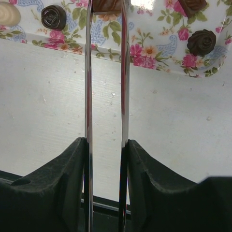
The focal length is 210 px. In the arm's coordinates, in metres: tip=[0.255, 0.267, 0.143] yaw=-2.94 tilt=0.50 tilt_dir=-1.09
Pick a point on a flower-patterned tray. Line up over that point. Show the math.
Flower-patterned tray: at (157, 50)
Going straight down, the gripper lands at: (121, 91)
Error right in the picture ≈ 0.040 m
Error up in the picture ≈ 0.052 m
Picture right, in the arm's axes = (cos(yaw), sin(yaw)) = (cos(-2.94), sin(-2.94)) = (-0.980, -0.200)
Picture up, in the arm's axes = (-sin(yaw), cos(yaw)) = (0.200, -0.980)
Move = error right × picture right + error up × picture up = 0.040 × (-0.980, -0.200) + 0.052 × (0.200, -0.980) = (-0.029, -0.059) m
Goal = tip + move = (0.255, 0.267) + (-0.029, -0.059) = (0.226, 0.208) m
Length of the move = √((-0.029)² + (-0.059)²) = 0.066 m
Lined up to begin with (within 0.02 m)? 0.066 ≥ 0.02, so no
